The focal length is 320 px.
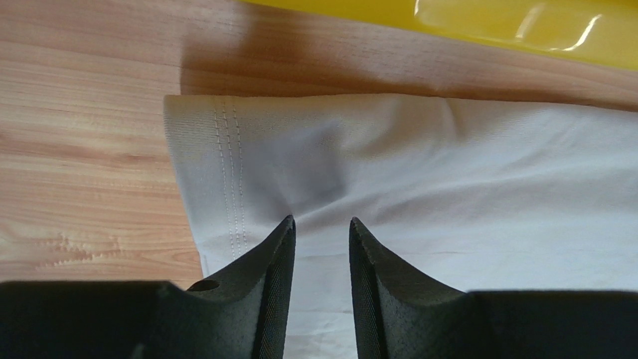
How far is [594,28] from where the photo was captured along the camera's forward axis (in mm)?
127

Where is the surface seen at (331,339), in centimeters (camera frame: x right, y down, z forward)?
(0.8, 15.7, 32.2)

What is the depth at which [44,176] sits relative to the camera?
15.6 cm

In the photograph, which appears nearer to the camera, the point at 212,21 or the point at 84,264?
the point at 212,21

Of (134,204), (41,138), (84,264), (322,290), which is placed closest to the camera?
(41,138)

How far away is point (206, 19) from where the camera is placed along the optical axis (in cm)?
11.3

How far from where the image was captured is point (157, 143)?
148mm

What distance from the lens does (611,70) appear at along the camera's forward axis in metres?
0.14

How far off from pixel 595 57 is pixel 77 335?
0.614 ft

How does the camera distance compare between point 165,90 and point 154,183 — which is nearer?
point 165,90

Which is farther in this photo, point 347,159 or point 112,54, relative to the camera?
point 347,159

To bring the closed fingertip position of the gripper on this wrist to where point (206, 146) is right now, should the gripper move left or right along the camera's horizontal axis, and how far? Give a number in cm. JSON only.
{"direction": "left", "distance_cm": 5.0}

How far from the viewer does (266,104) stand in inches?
5.25

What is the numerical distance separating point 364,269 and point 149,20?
11.0cm

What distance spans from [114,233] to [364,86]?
0.17 m

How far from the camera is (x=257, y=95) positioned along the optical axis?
0.444 feet

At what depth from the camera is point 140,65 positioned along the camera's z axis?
12.2cm

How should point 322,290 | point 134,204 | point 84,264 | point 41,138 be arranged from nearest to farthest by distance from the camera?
point 41,138, point 134,204, point 84,264, point 322,290

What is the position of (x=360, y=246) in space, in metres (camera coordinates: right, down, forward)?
(0.012, 0.021, 0.109)

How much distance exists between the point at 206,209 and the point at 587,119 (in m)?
0.19

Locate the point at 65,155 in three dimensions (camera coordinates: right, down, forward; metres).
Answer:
(-0.120, -0.013, 0.149)

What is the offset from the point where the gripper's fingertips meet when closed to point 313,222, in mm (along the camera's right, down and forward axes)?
(-5, 4, 40)

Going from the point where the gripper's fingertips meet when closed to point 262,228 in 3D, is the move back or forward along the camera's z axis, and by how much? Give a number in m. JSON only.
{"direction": "forward", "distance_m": 0.031}

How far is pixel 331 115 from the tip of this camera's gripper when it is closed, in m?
0.05

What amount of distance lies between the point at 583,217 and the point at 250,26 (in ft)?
0.78

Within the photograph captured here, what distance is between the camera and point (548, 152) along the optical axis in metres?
0.16
